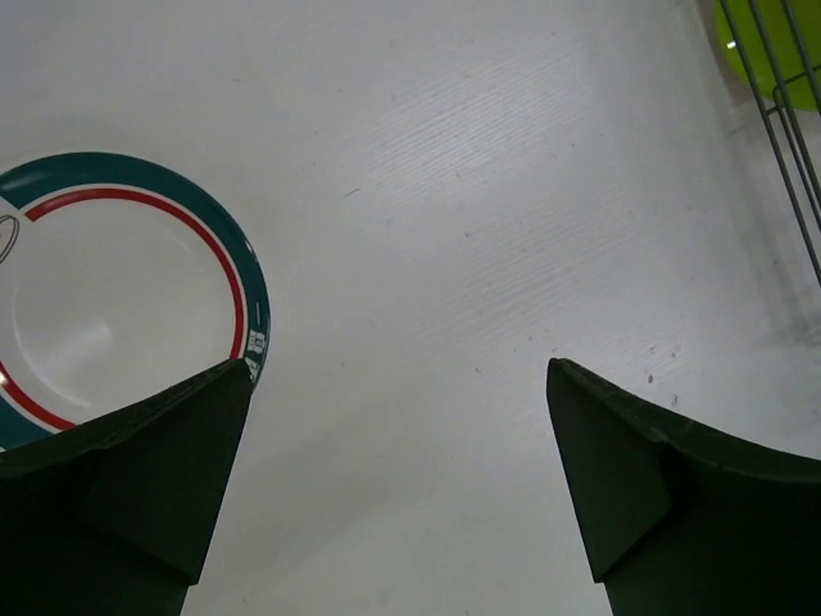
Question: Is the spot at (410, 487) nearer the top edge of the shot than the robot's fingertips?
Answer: No.

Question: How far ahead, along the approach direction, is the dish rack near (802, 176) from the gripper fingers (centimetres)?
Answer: 22.3 centimetres forward.

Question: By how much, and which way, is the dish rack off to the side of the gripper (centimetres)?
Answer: About 28.9 centimetres right.

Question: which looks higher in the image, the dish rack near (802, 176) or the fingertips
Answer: The dish rack near (802, 176) is higher in the image.

